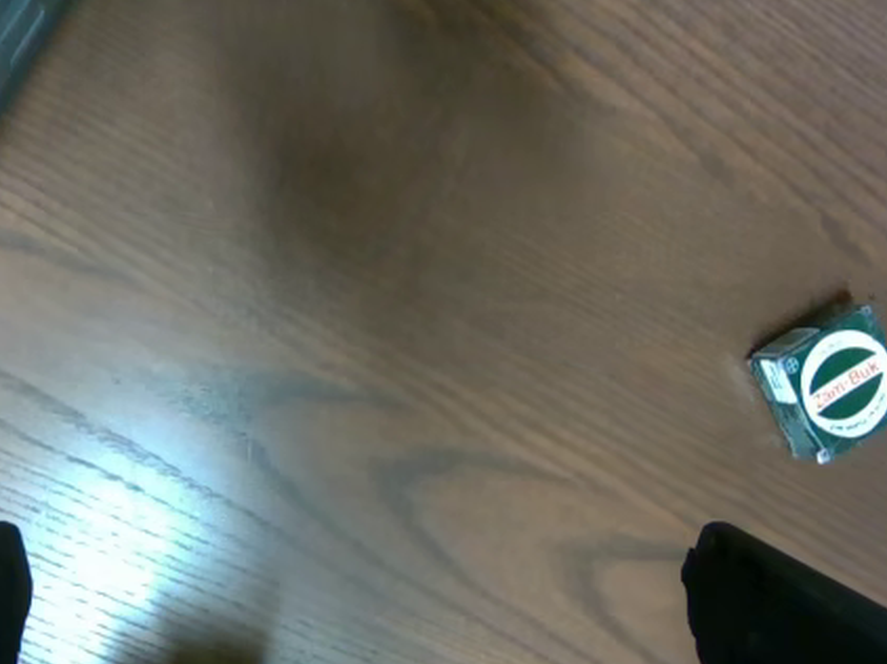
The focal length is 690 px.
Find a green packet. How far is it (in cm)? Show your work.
Location: (824, 370)
Opposite edges: (805, 326), (861, 441)
Size in the image = sqrt((861 - 805)**2 + (441 - 326)**2) = 128 px
Real size ~ 6.7 cm
Distance from the camera = focal length * real size / size in the image = 690 * 6.7 / 128 = 36.1 cm
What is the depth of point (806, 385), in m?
0.349
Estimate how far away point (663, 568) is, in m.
0.365
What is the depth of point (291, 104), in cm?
33.0
